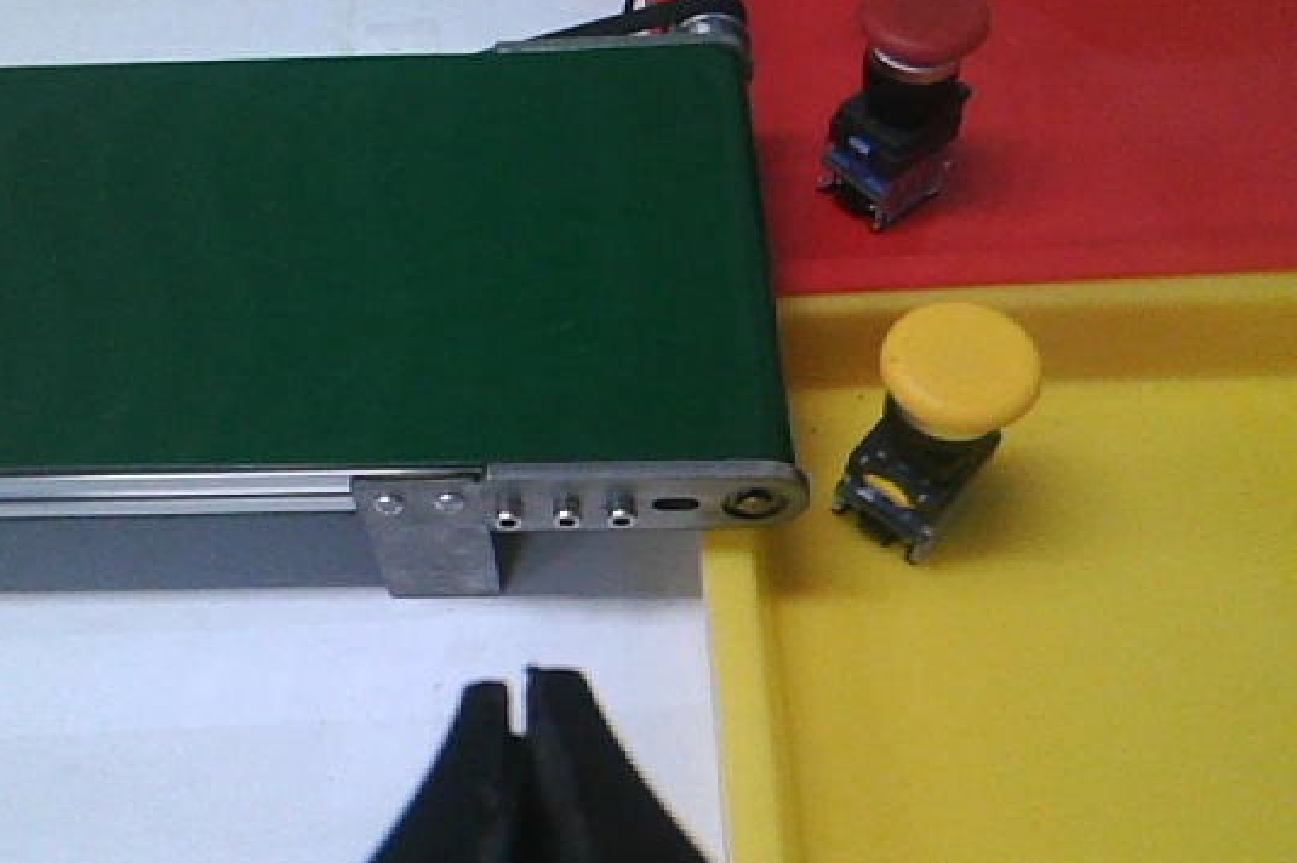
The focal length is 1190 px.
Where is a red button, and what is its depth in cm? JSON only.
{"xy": [922, 18], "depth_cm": 36.0}
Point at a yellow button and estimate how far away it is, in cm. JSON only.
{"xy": [961, 362], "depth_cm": 29.5}
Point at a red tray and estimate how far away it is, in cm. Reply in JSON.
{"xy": [1128, 146], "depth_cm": 43.2}
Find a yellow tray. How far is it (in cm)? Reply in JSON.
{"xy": [1009, 757], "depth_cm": 31.9}
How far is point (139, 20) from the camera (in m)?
0.498
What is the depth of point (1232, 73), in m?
0.447
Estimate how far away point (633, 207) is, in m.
0.337
